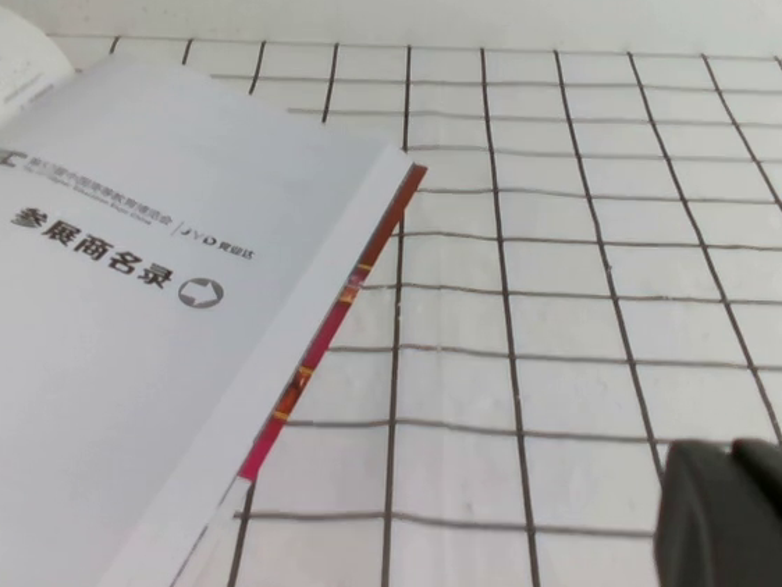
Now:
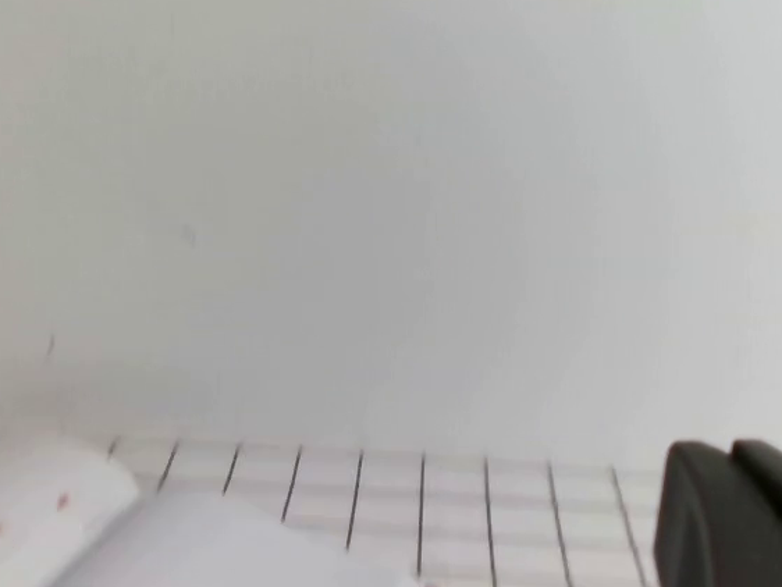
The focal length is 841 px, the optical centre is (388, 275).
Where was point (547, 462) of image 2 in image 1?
[553, 56]
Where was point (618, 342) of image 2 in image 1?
out of view
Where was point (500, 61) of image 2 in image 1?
out of view
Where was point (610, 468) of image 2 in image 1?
[626, 61]
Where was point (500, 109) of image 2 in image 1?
out of view
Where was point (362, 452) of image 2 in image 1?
[337, 47]
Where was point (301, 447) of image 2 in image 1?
[265, 43]
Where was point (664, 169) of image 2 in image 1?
out of view
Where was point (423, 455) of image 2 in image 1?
[409, 51]
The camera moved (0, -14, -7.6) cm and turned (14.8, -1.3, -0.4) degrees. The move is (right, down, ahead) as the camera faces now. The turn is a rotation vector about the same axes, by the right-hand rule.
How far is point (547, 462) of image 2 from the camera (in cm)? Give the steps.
In image 1: (553, 56)
Lens distortion: small
Corrected for the turn = (553, 56) rotated by (-14.8, 1.3, 0.4) degrees = (568, 279)
Disparity in y = 279 − 462 = -183 px
Pixels from centre = 279 − 275 = 4 px
Depth = (focal length × move down − pixels from centre × move ahead) / disparity = (841 × (-14) − 4 × (-7.6)) / (-183) = (-11774 − (-30.4)) / (-183) = -11743.6 / (-183) = 64.2 cm
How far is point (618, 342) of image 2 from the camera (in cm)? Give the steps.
In image 1: out of view, so can't triangulate
Estimated depth ≈ 60.1 cm
